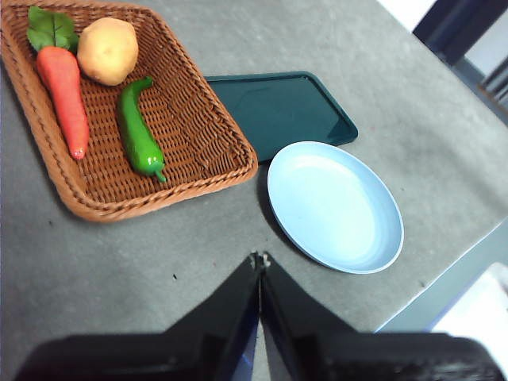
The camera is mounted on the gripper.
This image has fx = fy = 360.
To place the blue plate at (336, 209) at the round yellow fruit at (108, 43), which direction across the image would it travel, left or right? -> left
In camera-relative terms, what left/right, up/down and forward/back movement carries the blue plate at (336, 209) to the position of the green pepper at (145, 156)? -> left by 21.9 centimetres, up by 6.0 centimetres and back by 12.3 centimetres
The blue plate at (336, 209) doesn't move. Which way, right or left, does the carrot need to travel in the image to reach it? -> right
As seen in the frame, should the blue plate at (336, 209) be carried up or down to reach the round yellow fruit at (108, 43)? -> up
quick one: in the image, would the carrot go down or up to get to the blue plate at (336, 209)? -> down
